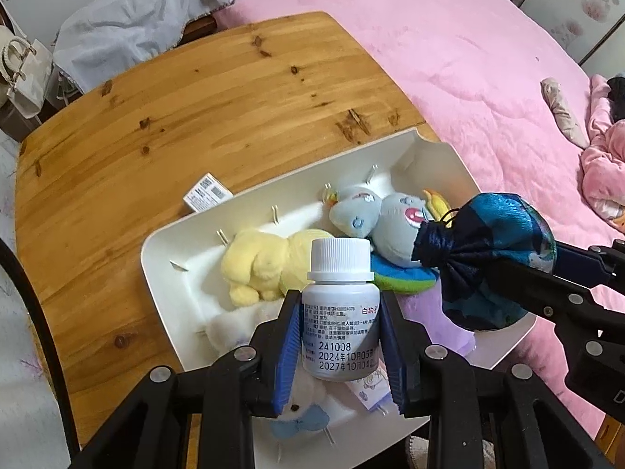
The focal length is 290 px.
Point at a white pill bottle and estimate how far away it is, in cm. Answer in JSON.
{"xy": [341, 310], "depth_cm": 10.1}
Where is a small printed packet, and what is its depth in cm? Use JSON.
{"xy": [369, 390], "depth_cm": 23.3}
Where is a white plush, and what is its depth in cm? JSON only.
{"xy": [300, 408], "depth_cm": 19.3}
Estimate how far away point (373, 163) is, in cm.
29.2
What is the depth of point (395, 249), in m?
0.26
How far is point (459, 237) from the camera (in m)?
0.14
